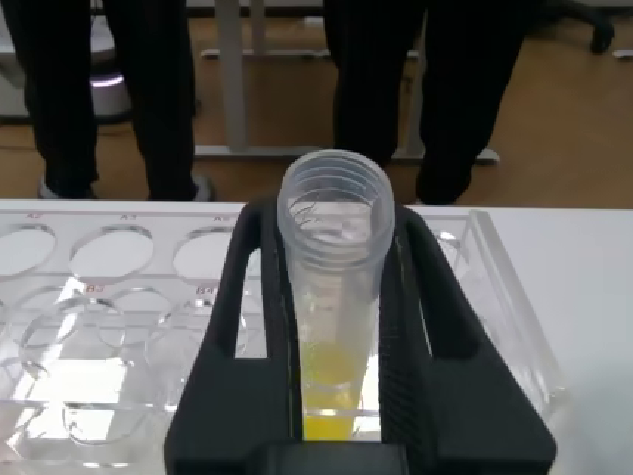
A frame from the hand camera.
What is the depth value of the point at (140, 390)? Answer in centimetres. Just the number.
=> 18.9
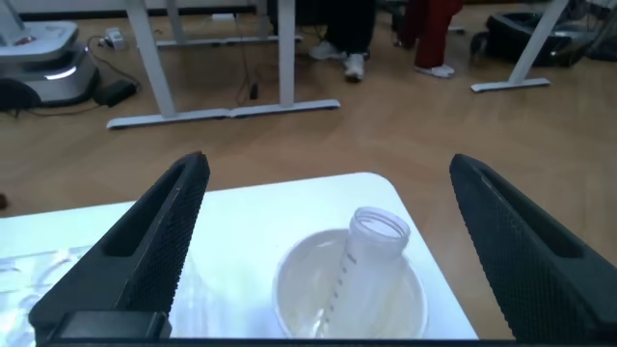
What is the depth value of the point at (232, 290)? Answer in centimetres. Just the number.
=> 24.8
